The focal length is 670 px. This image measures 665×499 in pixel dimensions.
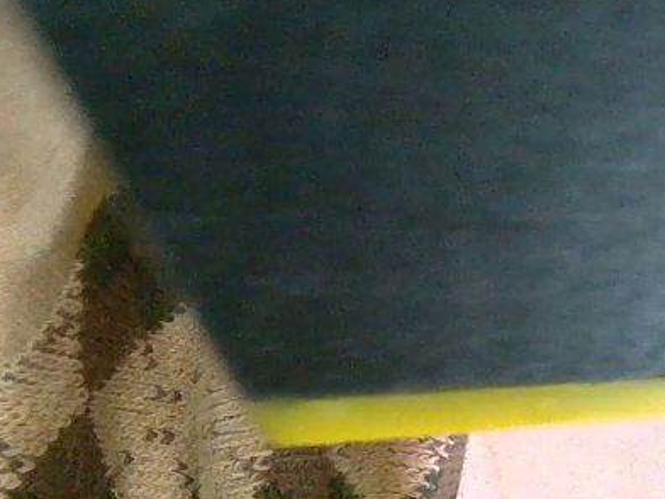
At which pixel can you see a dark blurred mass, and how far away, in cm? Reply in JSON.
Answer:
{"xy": [499, 131], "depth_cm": 3.3}

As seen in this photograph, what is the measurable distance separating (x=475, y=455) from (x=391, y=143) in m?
0.10

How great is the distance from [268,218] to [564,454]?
0.12 metres

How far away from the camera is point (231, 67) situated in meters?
0.03

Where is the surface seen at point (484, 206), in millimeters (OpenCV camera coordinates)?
(8, -2, 36)

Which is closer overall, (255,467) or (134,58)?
(134,58)

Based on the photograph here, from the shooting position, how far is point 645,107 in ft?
0.11

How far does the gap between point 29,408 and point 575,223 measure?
7.8cm

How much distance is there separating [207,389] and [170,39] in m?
0.08

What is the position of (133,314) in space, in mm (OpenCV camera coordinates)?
(-30, 10, 103)

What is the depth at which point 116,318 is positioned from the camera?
101mm

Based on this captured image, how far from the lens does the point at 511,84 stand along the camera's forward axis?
0.03 m

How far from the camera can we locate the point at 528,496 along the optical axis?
12.5 centimetres

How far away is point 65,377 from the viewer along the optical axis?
93 mm

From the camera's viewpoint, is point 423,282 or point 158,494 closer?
point 423,282

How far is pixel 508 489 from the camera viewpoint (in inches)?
4.88

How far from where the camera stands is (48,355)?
92 millimetres

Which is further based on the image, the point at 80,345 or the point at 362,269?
the point at 80,345
